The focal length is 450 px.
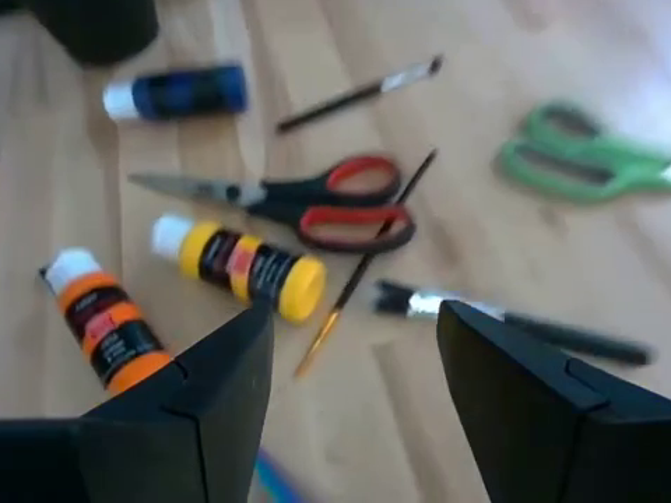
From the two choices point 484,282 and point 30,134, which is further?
point 30,134

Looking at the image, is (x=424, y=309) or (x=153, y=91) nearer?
(x=424, y=309)

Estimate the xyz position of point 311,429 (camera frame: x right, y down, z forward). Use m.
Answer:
(-0.012, 0.087, 0.225)

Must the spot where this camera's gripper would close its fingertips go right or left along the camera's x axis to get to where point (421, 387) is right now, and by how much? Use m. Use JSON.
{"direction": "right", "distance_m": 0.035}

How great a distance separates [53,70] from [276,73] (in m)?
0.194

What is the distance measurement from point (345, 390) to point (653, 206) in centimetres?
21.3

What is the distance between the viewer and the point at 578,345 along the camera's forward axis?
23.2 centimetres

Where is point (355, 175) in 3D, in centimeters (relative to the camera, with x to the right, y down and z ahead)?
(1.3, -4.9, 29.8)

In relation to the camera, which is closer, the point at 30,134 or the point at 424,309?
the point at 424,309

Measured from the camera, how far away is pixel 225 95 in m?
0.318

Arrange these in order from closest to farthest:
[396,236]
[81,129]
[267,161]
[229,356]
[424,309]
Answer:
[229,356] < [424,309] < [396,236] < [267,161] < [81,129]

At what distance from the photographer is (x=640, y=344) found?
0.236 metres

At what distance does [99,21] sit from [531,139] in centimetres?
32.2

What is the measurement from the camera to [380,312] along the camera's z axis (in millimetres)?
253

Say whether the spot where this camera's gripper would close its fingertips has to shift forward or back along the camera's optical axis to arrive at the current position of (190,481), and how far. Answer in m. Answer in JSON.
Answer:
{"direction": "back", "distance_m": 0.052}

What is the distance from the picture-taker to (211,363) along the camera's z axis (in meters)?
0.074

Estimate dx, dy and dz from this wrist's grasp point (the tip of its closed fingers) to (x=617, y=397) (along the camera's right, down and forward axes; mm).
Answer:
(32, 3, -44)

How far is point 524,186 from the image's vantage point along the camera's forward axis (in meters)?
0.288

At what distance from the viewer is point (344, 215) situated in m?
0.275

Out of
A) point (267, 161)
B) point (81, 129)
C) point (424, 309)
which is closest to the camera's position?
point (424, 309)

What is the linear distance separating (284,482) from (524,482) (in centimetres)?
15.8

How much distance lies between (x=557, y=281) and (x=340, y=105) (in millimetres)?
188

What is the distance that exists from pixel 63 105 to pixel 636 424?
41.5 centimetres

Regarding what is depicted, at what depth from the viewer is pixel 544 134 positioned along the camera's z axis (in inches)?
11.70

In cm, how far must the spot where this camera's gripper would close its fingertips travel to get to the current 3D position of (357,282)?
15.2

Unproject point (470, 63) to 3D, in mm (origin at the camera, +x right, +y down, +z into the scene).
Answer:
(102, -143, 348)

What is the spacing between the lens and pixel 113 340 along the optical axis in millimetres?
219
